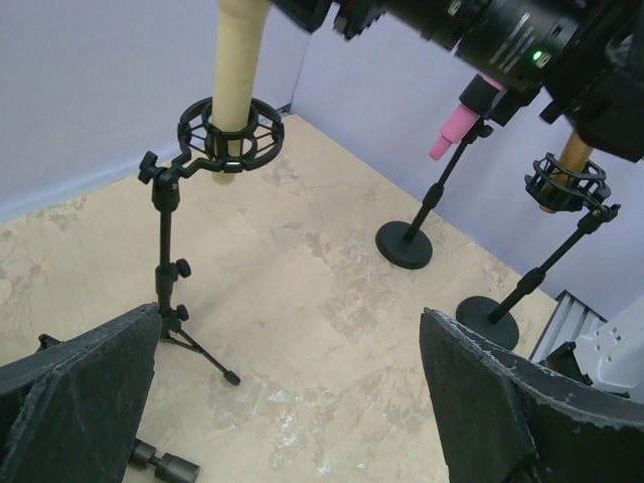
The depth at pixel (x=192, y=225) is 71.5 cm.
In the depth comparison of pixel (x=16, y=270) and pixel (x=476, y=200), the closer one is pixel (x=16, y=270).
Along the camera's viewing axis, pixel (x=639, y=219) is 71.0 cm out.
The distance between the lens and pixel (x=64, y=231) is 63.8 cm.
Relative to the camera, pixel (x=236, y=403) sits at a depth of 53.6 cm.
The distance from the camera to pixel (x=249, y=450) comes out to 50.3 cm.
In the real scene, pixel (x=476, y=200) and pixel (x=236, y=403) are separated by 60.6 cm, point to point.
The segment joining pixel (x=16, y=270) and pixel (x=192, y=225) has a length of 25.3 cm.
